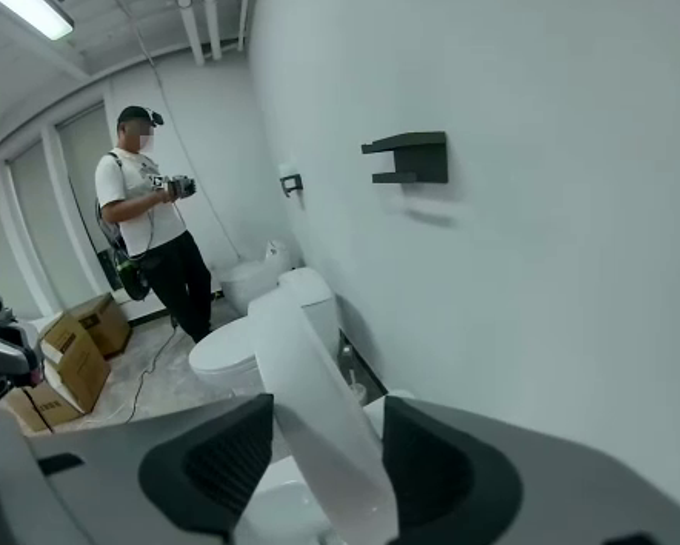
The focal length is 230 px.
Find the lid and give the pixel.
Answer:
[314,414]

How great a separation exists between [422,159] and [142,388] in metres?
2.109

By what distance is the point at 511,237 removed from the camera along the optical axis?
32.9 centimetres

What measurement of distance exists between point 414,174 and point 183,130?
2.526m

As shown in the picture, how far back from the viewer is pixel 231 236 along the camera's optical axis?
2.318m

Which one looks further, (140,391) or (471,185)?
(140,391)

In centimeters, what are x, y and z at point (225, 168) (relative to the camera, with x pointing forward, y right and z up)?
(209.0, -114.3, 106.4)

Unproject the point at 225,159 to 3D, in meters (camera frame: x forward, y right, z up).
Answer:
(2.063, -1.137, 1.154)

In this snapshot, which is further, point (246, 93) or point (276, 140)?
point (246, 93)

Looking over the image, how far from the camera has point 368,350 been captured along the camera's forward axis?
1.144m

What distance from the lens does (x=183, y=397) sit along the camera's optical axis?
3.891 ft

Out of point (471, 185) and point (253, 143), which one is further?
point (253, 143)

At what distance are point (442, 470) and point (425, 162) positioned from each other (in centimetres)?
50.1

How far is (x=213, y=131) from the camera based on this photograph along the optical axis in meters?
1.938

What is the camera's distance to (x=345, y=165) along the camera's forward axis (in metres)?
0.789

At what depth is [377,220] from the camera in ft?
2.336

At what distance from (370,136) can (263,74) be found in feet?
5.092

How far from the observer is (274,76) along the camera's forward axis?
1203 millimetres
